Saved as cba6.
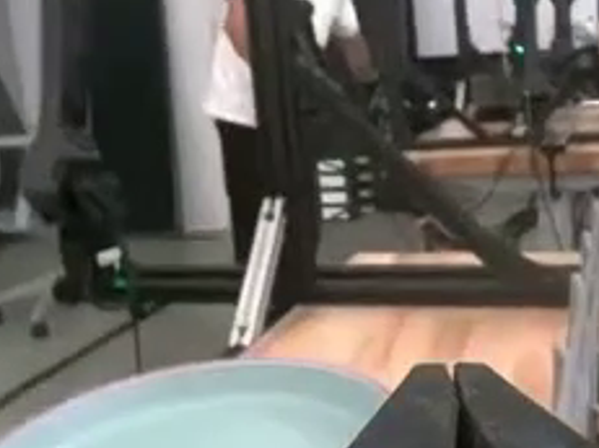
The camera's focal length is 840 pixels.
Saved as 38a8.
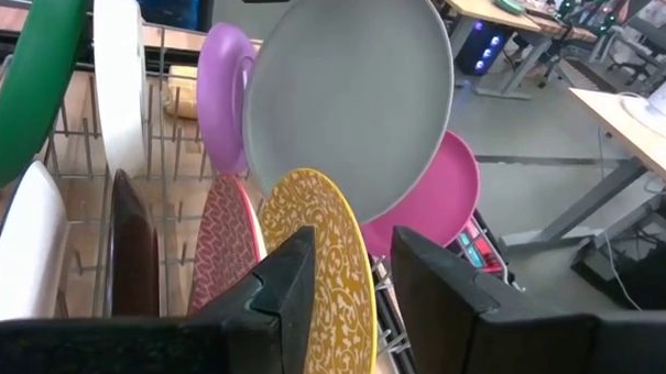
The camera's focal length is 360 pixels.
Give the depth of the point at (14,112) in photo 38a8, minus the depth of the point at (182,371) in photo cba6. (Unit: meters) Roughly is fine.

-0.17

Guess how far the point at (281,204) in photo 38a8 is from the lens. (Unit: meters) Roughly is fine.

0.34

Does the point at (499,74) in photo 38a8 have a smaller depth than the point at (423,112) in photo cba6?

no

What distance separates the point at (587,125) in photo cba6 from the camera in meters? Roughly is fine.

2.26

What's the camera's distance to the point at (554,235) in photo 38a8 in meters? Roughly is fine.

1.89

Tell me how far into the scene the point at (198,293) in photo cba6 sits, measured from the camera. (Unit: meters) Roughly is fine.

0.93

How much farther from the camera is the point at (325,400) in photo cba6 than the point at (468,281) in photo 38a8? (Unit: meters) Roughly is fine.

0.34

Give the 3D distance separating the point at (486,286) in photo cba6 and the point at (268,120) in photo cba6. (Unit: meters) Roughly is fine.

0.26

